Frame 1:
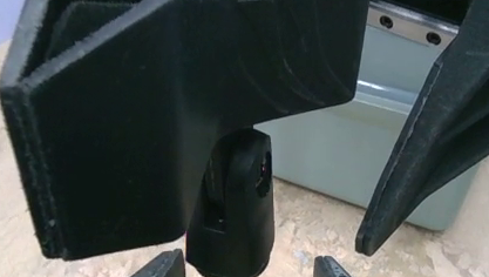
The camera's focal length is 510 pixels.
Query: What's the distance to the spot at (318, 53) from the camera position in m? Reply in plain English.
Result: The depth is 0.103 m.
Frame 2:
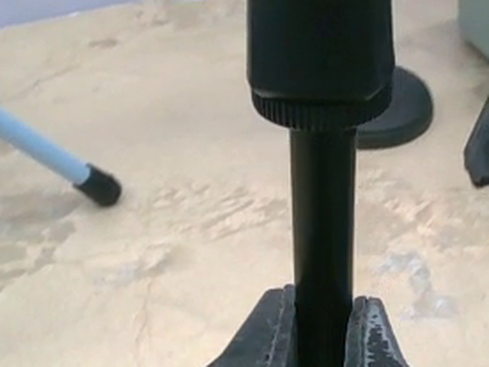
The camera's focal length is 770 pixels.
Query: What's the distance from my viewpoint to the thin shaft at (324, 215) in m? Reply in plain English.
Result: The thin shaft at (324, 215) sits about 0.120 m away.
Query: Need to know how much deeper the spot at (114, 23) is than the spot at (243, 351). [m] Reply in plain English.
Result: My estimate is 0.587 m.
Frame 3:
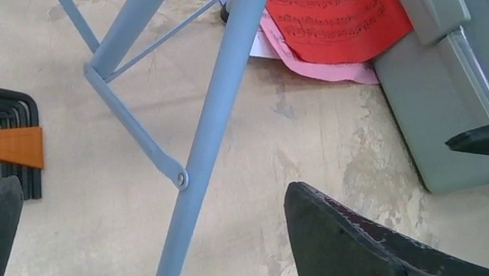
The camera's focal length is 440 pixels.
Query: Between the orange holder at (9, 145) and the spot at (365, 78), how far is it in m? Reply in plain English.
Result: Just about 0.445 m.
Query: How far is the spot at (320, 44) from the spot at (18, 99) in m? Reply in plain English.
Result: Looks like 0.370 m.
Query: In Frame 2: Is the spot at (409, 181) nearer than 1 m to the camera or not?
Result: yes
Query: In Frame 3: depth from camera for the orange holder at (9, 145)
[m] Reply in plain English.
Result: 0.282 m from the camera.
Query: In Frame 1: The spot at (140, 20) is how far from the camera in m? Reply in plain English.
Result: Approximately 0.070 m.
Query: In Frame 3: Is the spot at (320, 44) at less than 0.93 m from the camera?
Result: yes
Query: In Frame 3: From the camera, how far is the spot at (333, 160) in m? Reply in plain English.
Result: About 0.496 m.
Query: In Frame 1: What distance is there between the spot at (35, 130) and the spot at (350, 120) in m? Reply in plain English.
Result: Roughly 0.313 m.
